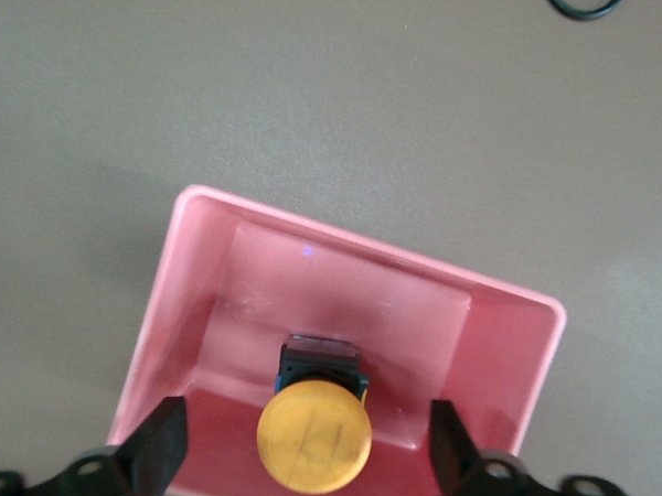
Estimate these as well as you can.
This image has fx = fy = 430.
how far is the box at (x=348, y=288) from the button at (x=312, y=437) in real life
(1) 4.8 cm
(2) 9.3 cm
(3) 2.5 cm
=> (2) 9.3 cm
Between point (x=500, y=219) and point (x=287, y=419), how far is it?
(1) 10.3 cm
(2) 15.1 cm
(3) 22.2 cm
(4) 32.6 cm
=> (2) 15.1 cm
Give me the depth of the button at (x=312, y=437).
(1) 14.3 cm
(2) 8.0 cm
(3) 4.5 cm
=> (1) 14.3 cm
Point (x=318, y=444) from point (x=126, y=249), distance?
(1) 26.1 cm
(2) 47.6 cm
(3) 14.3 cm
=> (3) 14.3 cm
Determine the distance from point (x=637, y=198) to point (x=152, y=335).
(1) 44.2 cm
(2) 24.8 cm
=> (2) 24.8 cm
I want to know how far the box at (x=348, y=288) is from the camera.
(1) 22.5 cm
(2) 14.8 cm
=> (1) 22.5 cm
